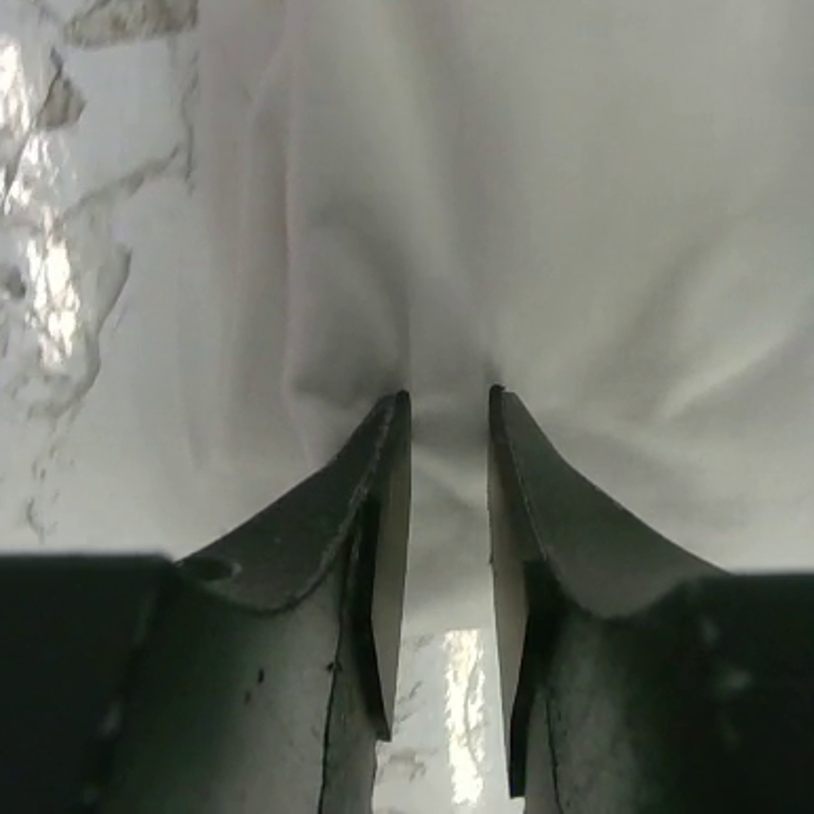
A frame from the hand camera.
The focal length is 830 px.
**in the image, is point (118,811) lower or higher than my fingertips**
Lower.

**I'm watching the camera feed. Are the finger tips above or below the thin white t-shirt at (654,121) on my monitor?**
Below.

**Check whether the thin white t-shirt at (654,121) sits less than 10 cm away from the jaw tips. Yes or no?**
Yes.

